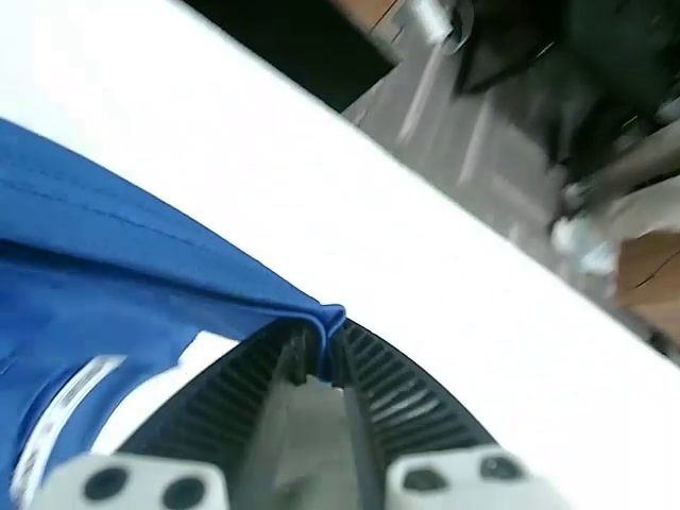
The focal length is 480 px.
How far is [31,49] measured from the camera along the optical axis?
0.892 ft

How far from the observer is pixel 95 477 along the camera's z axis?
0.07 m

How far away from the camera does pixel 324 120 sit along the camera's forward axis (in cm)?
35.8

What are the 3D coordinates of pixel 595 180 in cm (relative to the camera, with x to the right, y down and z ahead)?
(95.7, -24.8, 177.5)

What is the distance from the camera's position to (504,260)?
16.35 inches

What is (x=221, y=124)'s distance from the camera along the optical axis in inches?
12.45

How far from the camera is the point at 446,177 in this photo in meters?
1.55

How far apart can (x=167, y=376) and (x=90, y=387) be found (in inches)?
1.40

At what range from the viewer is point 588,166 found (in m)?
1.86

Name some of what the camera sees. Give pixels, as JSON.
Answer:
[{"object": "blue shirt", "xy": [117, 288]}]

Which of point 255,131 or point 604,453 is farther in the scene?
point 604,453

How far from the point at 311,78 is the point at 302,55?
0.07 meters

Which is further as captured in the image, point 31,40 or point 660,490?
point 660,490

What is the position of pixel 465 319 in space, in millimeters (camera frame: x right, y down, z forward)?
(103, 56, 379)

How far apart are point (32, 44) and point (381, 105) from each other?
1.31m

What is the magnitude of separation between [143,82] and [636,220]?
176.2 cm

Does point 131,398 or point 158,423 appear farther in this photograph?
point 131,398

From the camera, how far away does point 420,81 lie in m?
1.60
